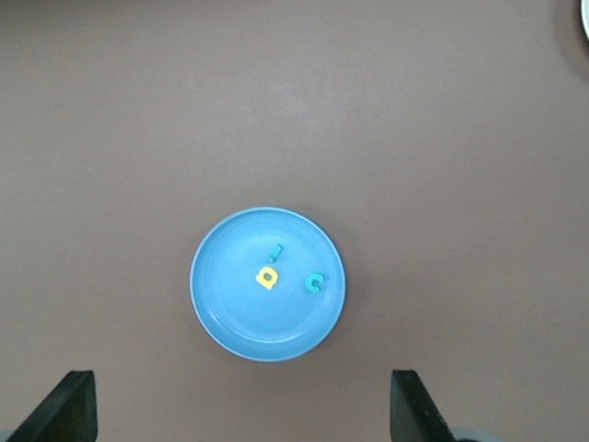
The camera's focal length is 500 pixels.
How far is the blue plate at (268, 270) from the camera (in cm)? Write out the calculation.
Real size ≈ 19.7 cm
Opposite edges: (190, 284), (344, 284)
Size in pixels = 344 - 190 = 154 px
Depth = focal length · real size / size in pixels = 500 · 19.7 / 154 = 64.0 cm
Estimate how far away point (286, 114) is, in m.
0.651
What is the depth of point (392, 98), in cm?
64.1
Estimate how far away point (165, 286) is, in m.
0.670
